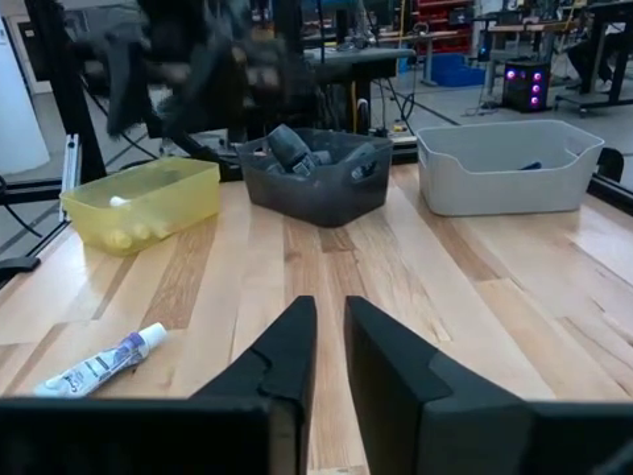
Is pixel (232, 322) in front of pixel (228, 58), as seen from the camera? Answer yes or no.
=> No.
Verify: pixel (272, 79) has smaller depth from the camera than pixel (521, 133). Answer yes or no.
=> Yes.
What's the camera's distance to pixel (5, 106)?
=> 3621 millimetres.
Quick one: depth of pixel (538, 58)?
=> 4624 millimetres.
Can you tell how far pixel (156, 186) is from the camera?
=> 636 millimetres.
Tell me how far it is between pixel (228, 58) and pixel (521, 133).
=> 467 millimetres.
